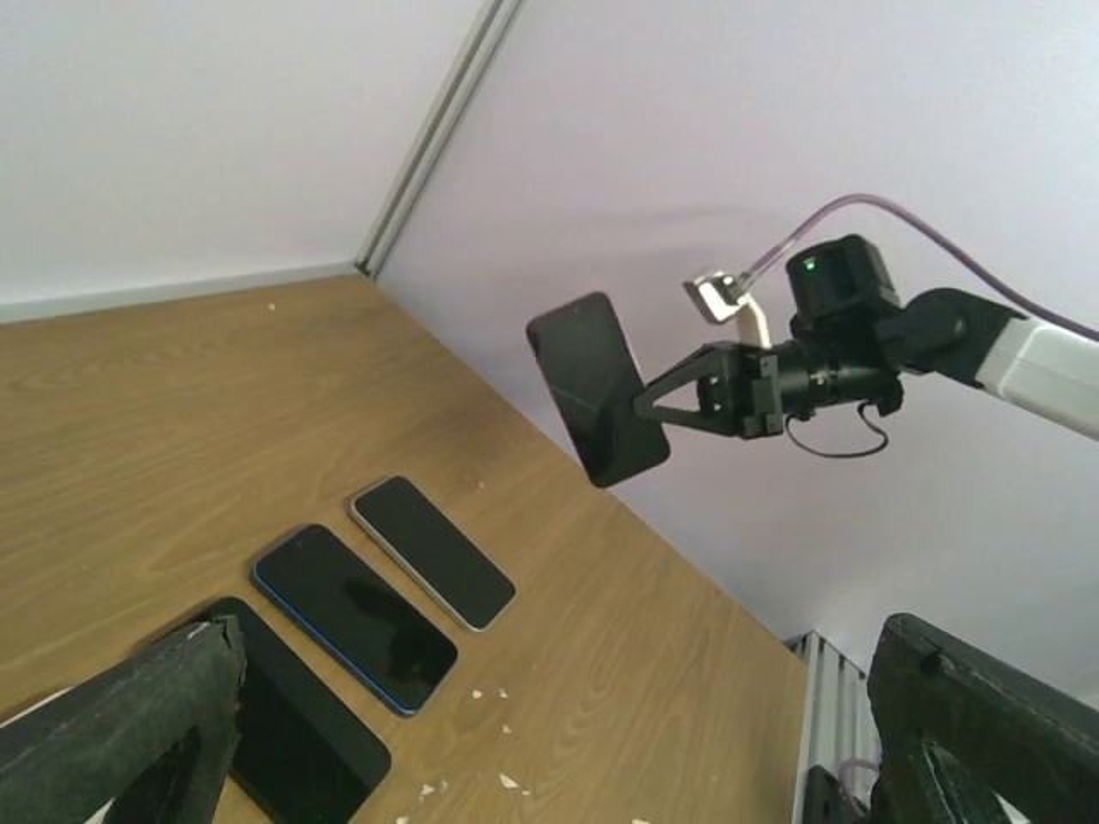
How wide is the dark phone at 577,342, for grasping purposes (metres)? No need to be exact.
0.07 metres
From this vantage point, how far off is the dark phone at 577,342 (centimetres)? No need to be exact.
51 centimetres
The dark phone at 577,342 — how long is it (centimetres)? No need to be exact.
14 centimetres
